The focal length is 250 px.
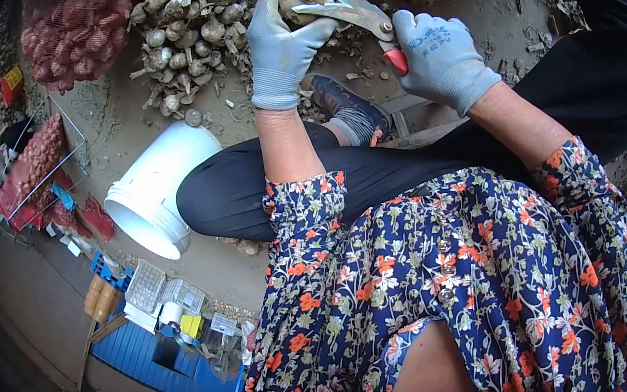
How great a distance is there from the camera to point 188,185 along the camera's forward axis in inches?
15.06

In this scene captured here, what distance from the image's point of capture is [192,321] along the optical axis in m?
4.850

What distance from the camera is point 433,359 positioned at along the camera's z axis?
0.466ft

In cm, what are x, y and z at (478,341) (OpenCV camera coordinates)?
(11.4, 10.4, 12.9)

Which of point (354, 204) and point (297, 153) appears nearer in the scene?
point (297, 153)

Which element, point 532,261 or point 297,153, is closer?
point 532,261

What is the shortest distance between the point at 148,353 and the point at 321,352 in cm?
837.9

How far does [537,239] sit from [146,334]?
8038mm

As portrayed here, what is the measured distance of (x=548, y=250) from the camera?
13.9 cm

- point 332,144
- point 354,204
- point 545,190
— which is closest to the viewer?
point 545,190

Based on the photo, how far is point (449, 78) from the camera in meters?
0.207

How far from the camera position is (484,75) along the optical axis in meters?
0.190

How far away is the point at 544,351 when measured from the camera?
86mm

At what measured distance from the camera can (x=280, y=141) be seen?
0.279m

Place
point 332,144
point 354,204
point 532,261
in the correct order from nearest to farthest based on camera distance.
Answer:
point 532,261 → point 354,204 → point 332,144

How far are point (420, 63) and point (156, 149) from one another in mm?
738

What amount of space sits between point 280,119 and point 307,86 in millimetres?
333

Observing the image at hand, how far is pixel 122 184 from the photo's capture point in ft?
1.812

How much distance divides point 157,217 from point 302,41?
1.841 feet

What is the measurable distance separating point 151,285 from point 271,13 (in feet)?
11.074

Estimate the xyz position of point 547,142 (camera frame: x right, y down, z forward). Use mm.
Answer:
(230, -55, 167)

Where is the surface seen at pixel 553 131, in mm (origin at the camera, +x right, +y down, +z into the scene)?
(240, -68, 162)
